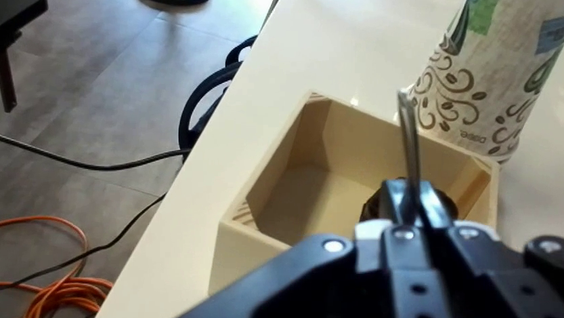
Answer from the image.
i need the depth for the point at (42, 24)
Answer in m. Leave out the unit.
1.855

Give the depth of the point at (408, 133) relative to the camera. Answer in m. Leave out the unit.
0.167

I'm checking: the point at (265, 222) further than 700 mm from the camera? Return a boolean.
False

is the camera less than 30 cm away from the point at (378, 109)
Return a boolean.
False

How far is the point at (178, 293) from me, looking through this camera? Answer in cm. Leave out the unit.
26.6

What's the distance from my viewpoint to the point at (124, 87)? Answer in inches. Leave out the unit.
66.6

